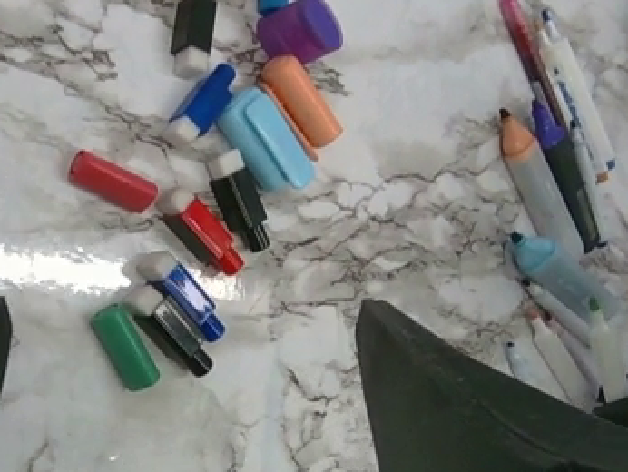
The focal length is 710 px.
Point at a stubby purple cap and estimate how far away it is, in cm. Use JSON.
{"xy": [304, 29], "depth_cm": 28.8}
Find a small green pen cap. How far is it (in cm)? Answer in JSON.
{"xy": [113, 325], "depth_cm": 24.5}
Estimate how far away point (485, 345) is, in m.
0.376
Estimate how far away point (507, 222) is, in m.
0.399
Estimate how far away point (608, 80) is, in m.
0.488
